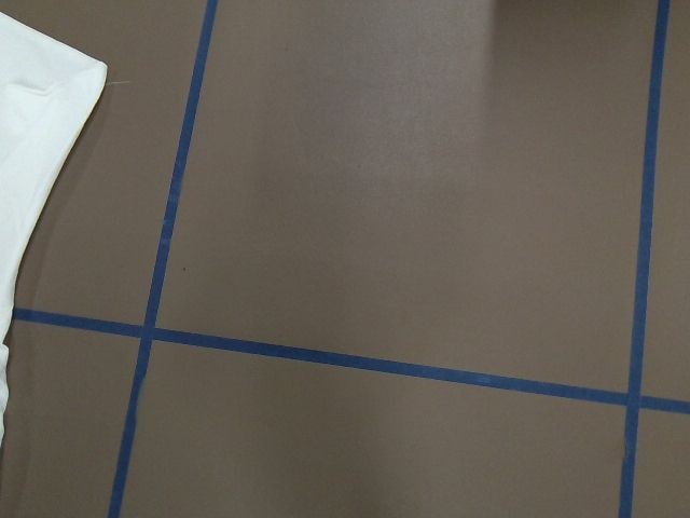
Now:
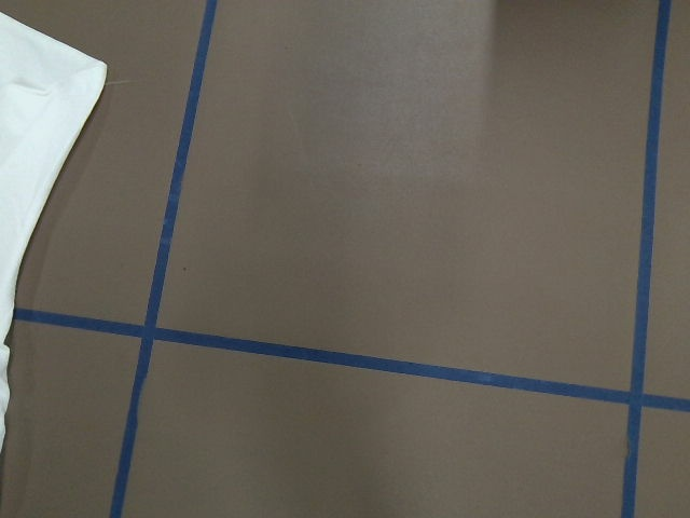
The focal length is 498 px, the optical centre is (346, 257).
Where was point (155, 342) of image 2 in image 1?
[154, 343]
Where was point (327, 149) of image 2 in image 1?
[326, 150]
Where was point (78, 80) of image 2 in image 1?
[78, 80]
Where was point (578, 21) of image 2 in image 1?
[577, 23]
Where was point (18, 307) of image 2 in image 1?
[18, 306]
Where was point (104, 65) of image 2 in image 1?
[104, 65]
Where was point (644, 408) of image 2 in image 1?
[641, 410]
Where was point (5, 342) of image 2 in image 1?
[5, 342]
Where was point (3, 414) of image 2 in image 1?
[2, 414]
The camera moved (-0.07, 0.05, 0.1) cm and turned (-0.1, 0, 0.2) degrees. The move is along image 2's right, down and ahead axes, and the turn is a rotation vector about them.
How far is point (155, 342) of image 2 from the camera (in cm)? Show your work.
In image 1: (154, 343)
Lens distortion: small
With the camera's turn undone = (154, 343) rotated by (0.1, 0, -0.2) degrees = (154, 343)
Shift in x = 154 − 155 = -1 px, too small to triangulate
Depth ≈ 41.7 cm
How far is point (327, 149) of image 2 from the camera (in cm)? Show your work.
In image 1: (326, 150)
Lens distortion: small
With the camera's turn undone = (326, 150) rotated by (0.1, 0, -0.2) degrees = (326, 149)
Shift in x = 326 − 327 = -1 px, too small to triangulate
Depth ≈ 43.3 cm
